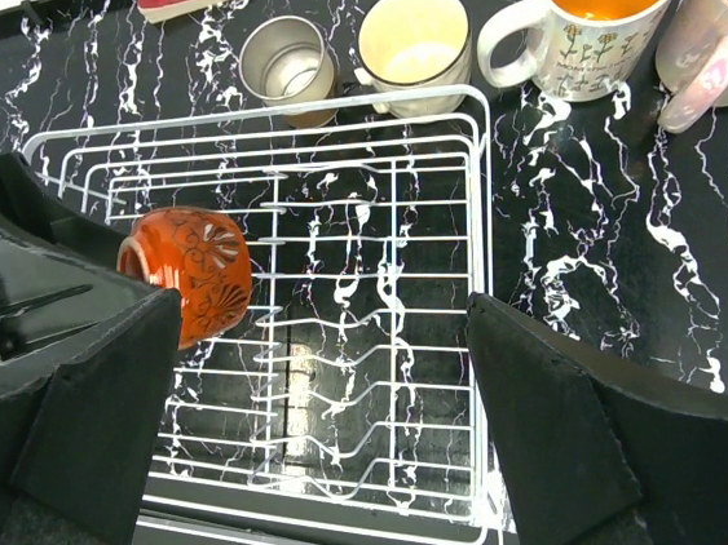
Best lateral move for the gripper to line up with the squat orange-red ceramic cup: left.
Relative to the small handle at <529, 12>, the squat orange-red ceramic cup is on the left in the image.
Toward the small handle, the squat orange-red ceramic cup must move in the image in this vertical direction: up.
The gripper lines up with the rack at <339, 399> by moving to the right.
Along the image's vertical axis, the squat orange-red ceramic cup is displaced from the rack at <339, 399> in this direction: up.
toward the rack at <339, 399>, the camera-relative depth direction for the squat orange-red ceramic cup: farther
